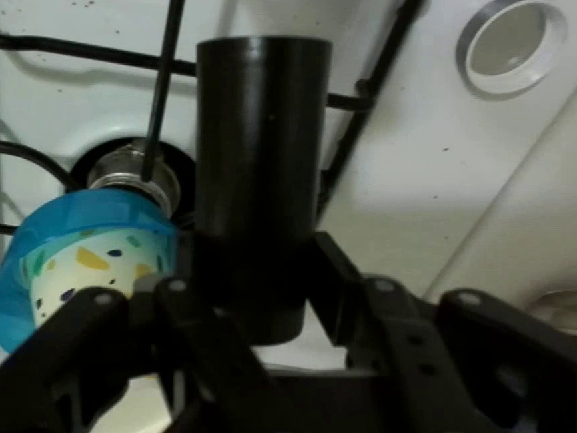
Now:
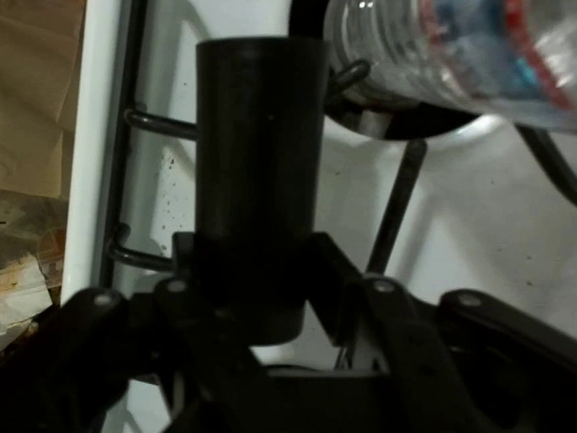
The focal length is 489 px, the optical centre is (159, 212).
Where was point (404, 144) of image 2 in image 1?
out of view
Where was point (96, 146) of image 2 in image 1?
out of view
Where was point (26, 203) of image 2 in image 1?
out of view
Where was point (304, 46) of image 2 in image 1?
moved
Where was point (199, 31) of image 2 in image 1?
out of view
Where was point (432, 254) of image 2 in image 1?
[238, 26]
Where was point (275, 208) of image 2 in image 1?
moved
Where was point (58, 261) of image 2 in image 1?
out of view
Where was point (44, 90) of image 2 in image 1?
out of view
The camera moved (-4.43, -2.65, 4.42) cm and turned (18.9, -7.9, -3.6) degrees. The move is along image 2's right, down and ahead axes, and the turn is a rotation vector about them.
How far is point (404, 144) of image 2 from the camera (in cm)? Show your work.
In image 1: out of view, so can't triangulate
Depth ≈ 21.7 cm
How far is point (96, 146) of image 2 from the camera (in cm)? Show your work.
In image 1: out of view, so can't triangulate
Depth ≈ 22.2 cm
